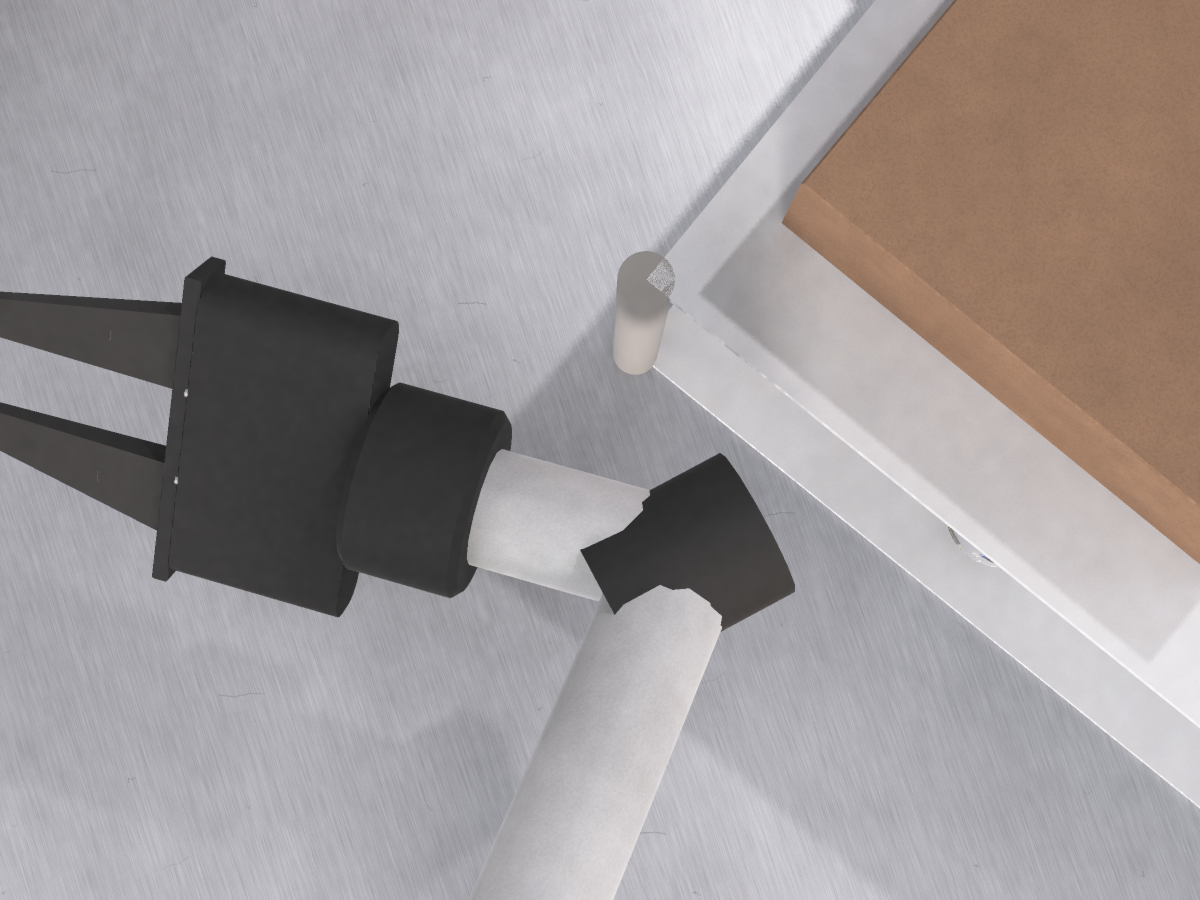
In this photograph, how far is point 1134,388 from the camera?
0.599m

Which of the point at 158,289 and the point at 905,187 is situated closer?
the point at 905,187

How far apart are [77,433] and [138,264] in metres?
0.237

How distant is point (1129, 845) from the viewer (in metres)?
0.848

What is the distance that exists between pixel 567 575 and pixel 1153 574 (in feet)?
0.699

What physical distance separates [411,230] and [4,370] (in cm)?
20.1

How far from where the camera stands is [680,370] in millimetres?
860

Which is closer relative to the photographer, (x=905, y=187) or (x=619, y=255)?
(x=905, y=187)

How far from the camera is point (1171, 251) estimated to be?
602 mm

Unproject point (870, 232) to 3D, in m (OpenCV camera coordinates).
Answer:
(0.088, -0.071, 0.603)

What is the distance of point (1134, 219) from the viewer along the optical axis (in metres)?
0.603

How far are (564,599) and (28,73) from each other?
356mm

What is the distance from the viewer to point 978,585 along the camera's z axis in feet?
2.794

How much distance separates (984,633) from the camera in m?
0.852

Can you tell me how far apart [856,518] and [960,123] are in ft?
0.934

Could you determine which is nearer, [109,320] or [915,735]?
[109,320]

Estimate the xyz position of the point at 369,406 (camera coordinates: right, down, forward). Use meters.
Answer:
(-0.076, -0.014, 0.611)

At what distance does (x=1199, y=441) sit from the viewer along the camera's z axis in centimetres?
59.7

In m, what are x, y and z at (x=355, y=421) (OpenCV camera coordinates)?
(-0.081, -0.009, 0.614)

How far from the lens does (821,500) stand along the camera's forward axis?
2.804 feet

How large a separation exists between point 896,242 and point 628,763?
0.621 ft
